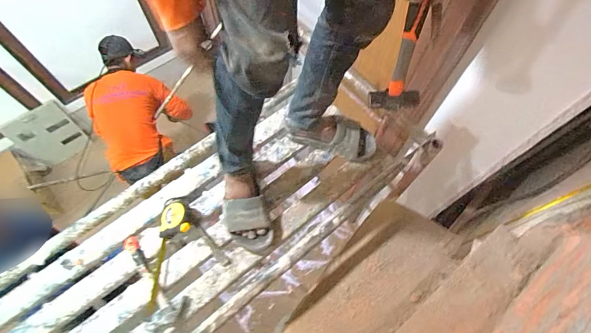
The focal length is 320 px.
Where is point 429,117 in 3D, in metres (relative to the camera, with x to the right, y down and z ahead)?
(0.519, -0.190, 1.264)

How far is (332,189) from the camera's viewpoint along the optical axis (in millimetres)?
980

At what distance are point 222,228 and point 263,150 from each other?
27.3cm

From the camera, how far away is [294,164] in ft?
3.300

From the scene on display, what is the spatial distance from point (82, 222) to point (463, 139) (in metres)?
1.241

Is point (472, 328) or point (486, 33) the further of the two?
point (486, 33)

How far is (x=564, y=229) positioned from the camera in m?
0.782

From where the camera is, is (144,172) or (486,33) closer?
(486,33)

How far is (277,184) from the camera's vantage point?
97.8 centimetres

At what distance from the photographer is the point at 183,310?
81.8 centimetres

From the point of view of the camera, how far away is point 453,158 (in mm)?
1244

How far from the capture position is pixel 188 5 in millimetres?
508

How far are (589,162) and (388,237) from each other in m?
0.603

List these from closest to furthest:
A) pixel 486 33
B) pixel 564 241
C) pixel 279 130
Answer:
pixel 564 241
pixel 486 33
pixel 279 130

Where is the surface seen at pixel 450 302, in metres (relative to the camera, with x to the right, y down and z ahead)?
(0.369, 0.323, 0.774)

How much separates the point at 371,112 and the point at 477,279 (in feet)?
2.132

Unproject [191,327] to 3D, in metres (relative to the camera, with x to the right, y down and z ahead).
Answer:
(-0.259, 0.400, 0.810)

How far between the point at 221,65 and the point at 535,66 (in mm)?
791

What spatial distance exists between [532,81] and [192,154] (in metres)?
0.975

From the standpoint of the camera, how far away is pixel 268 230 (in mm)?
887

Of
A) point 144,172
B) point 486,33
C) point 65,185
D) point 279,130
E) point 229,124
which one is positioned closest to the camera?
point 229,124

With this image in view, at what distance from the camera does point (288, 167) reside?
3.286 feet

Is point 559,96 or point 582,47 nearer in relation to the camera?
point 582,47
